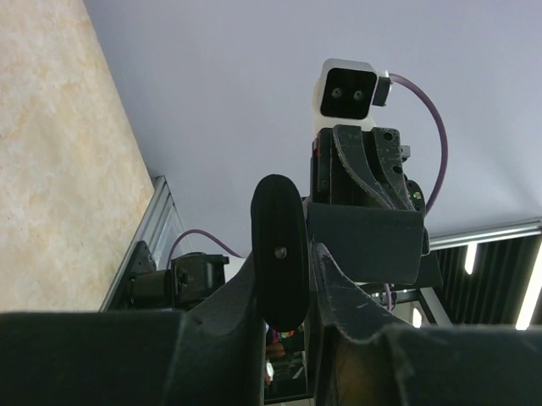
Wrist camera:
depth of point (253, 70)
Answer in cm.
70.7 cm
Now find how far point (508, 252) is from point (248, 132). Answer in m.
3.258 m
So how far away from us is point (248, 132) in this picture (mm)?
775 mm
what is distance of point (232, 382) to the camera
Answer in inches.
2.5 in
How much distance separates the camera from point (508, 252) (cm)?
313.2 cm
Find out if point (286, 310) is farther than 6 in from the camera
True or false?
False
